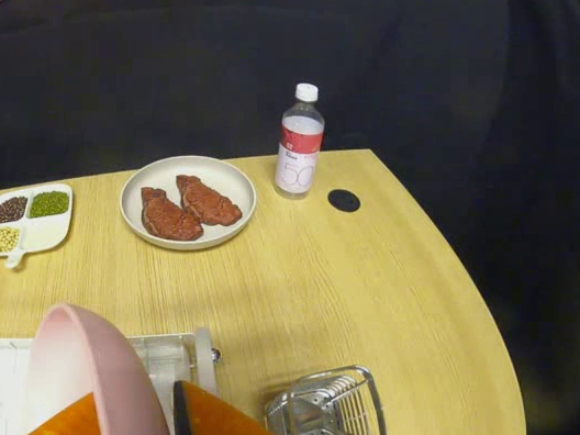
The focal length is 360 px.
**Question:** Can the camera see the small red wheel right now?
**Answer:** no

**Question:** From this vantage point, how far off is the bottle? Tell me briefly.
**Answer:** It's about 48.7 centimetres away.

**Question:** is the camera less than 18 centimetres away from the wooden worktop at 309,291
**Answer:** no

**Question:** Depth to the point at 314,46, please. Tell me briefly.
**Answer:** Looks like 57.5 centimetres.

